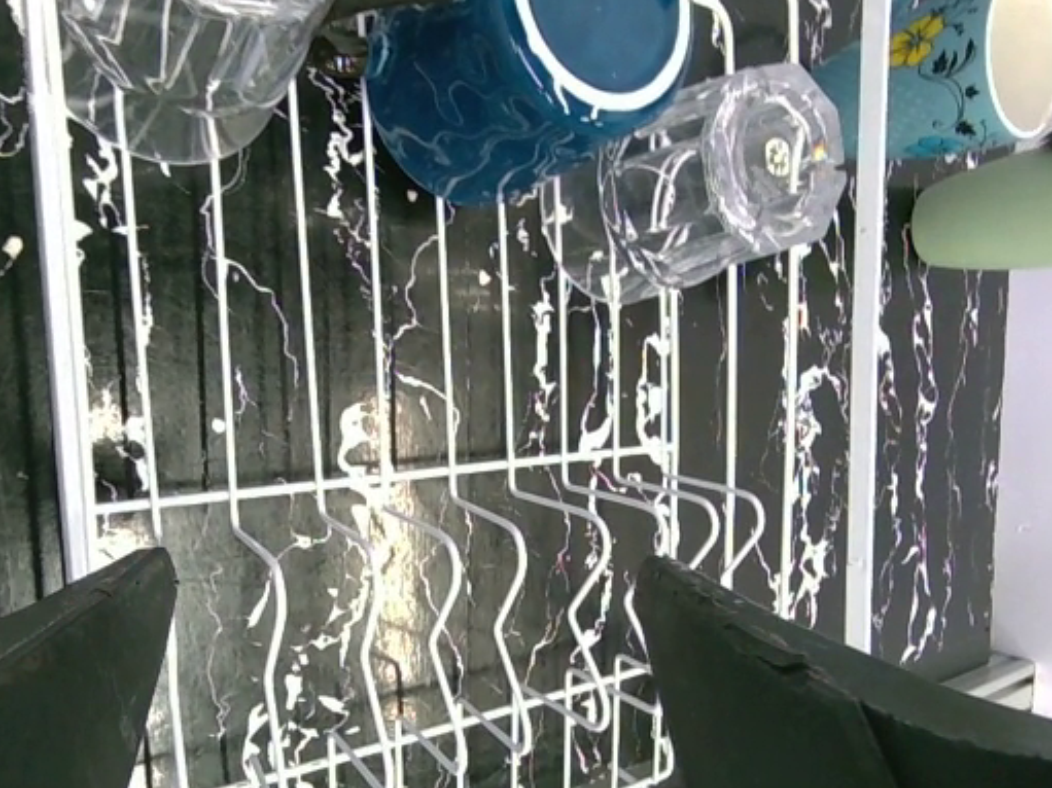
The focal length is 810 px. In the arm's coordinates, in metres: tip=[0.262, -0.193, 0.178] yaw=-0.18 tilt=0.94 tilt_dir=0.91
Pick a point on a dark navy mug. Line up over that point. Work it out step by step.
Dark navy mug: at (505, 85)
Where the gripper would land: (167, 488)
Gap right in the image ≈ 0.077 m
Gap up in the image ≈ 0.128 m
Image right, in the arm's axes = (cos(yaw), sin(yaw)) = (cos(-0.18), sin(-0.18)) = (0.984, -0.179)
Image up, in the arm's axes = (-sin(yaw), cos(yaw)) = (0.179, 0.984)
Move = gap right × image right + gap up × image up = 0.077 × (0.984, -0.179) + 0.128 × (0.179, 0.984) = (0.099, 0.112) m
New position = tip + move = (0.262, -0.193) + (0.099, 0.112) = (0.361, -0.081) m
Length of the move = √(0.099² + 0.112²) = 0.149 m
Lined up before moving (within 0.02 m)? 0.149 ≥ 0.02, so no
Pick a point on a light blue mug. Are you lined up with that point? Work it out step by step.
Light blue mug: at (976, 54)
Where the gripper would land: (167, 488)
Gap right in the image ≈ 0.347 m
Gap up in the image ≈ 0.198 m
Image right, in the arm's axes = (cos(yaw), sin(yaw)) = (cos(-0.18), sin(-0.18)) = (0.984, -0.179)
Image up, in the arm's axes = (-sin(yaw), cos(yaw)) = (0.179, 0.984)
Move = gap right × image right + gap up × image up = 0.347 × (0.984, -0.179) + 0.198 × (0.179, 0.984) = (0.377, 0.133) m
New position = tip + move = (0.262, -0.193) + (0.377, 0.133) = (0.639, -0.060) m
Length of the move = √(0.377² + 0.133²) = 0.400 m
Lined up (within 0.02 m)? 0.400 ≥ 0.02, so no
